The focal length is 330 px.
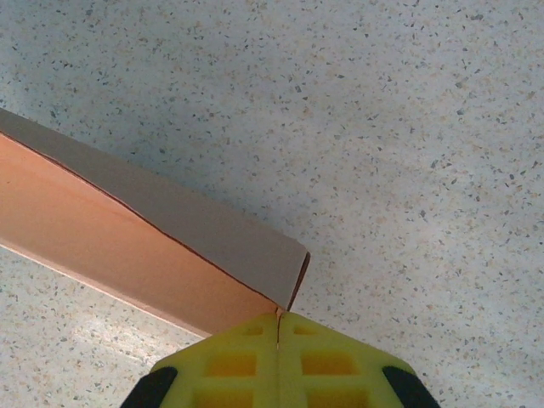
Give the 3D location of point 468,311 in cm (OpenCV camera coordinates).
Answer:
(12.2, 6.5, 20.5)

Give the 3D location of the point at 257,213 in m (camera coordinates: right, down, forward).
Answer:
(-0.010, 0.004, 0.215)

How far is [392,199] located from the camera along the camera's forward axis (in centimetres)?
21.0

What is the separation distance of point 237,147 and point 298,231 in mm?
68

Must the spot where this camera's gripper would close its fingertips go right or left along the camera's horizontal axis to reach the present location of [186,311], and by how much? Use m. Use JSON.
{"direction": "left", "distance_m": 0.029}

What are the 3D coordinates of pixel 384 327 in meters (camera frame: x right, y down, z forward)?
(0.070, 0.076, 0.208)

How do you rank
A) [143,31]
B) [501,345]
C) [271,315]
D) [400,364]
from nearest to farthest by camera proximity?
[400,364], [271,315], [501,345], [143,31]

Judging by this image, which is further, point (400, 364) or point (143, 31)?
point (143, 31)

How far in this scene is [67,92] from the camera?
0.744 feet

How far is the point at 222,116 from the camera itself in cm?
21.9

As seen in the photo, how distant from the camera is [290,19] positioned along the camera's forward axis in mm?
217

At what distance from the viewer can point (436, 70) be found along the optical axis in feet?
0.686

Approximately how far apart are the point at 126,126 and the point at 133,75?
0.035 m

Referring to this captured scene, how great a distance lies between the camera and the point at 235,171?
217mm

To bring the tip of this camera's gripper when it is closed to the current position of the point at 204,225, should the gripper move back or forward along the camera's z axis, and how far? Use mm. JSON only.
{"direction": "forward", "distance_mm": 24}

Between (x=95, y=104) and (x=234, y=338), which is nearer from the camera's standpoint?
(x=234, y=338)

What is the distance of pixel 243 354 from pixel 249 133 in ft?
0.547

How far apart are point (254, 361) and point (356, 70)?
0.641 ft

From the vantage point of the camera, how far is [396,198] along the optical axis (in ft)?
0.687

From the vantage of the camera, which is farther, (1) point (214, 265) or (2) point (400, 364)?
(1) point (214, 265)

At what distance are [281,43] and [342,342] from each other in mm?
199

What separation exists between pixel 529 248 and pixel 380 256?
0.091m

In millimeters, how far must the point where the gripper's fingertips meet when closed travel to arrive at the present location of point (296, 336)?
18

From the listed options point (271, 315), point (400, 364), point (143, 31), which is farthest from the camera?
point (143, 31)

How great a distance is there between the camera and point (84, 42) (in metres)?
0.227

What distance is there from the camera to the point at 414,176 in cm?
20.9

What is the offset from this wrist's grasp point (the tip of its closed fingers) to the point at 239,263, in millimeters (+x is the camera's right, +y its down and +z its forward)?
(-12, -17, 10)
